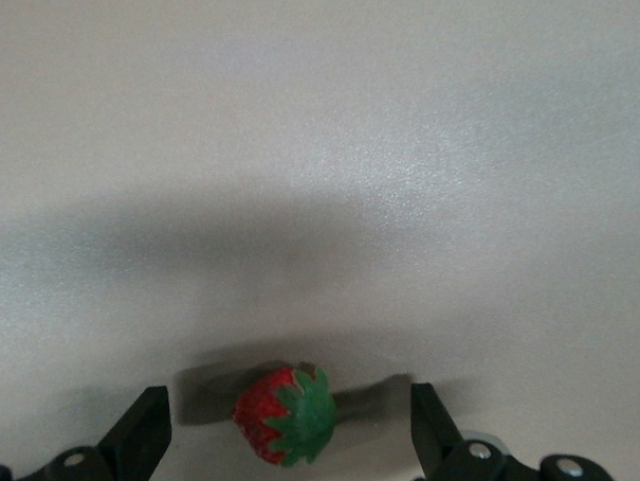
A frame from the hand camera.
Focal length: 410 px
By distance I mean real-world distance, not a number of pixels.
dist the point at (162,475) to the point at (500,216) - 16.3 cm
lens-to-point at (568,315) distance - 15.7 cm
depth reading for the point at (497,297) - 15.6 cm
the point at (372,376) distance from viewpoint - 15.7 cm
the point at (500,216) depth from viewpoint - 15.4 cm
